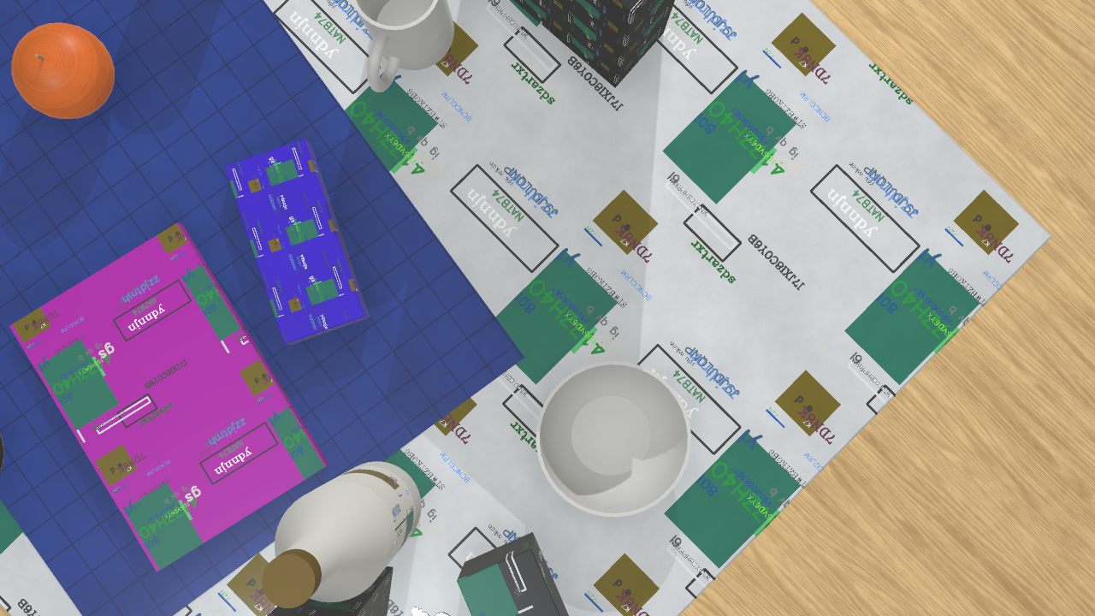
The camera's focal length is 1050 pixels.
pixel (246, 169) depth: 878 mm
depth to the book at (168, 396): 881 mm
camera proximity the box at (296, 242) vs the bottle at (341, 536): The bottle
